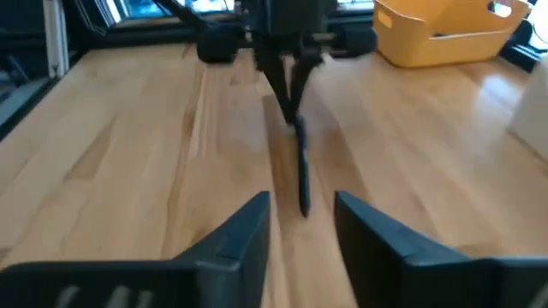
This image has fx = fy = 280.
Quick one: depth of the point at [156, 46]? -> It's about 51.8 centimetres away.
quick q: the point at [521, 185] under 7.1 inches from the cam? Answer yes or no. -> No
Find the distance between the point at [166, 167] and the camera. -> The point at [166, 167] sits about 28.7 centimetres away.
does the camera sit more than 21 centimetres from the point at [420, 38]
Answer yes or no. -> Yes
